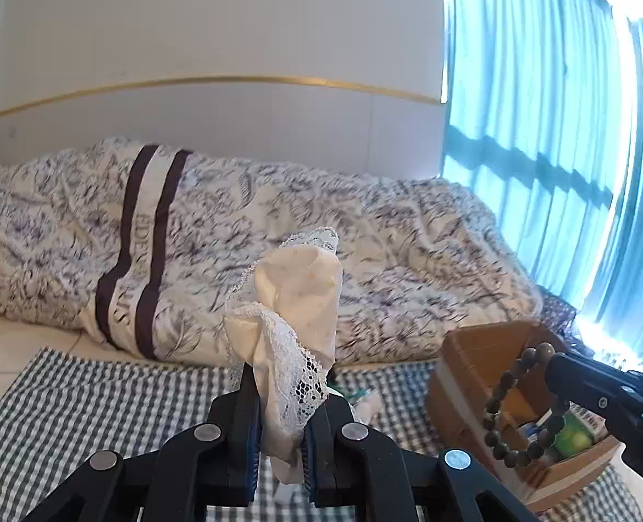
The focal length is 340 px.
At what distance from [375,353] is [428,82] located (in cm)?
117.3

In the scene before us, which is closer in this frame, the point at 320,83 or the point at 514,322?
the point at 514,322

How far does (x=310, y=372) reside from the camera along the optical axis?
0.322ft

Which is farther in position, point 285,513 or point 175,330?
point 175,330

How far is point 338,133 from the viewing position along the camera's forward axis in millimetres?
1269

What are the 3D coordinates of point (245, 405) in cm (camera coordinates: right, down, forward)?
(-2.0, 3.9, 8.5)

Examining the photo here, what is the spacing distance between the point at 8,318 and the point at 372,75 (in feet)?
4.80

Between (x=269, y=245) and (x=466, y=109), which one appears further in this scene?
(x=466, y=109)

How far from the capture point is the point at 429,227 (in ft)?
2.72

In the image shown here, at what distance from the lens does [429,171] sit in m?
1.39

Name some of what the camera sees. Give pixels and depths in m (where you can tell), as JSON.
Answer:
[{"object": "checked blanket", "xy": [108, 410], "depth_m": 0.423}, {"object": "cardboard box", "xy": [471, 350]}, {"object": "bracelet", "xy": [517, 410]}]

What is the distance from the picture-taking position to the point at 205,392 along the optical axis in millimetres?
508

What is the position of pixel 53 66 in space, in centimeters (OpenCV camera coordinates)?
(-110.8, -88.6, 93.3)

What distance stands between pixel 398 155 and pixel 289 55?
0.59 metres

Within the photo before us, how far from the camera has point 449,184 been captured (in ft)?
3.15

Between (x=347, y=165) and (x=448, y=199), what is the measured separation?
0.54 metres

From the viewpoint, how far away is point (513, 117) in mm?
1397

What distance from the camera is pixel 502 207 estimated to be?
1.57 metres
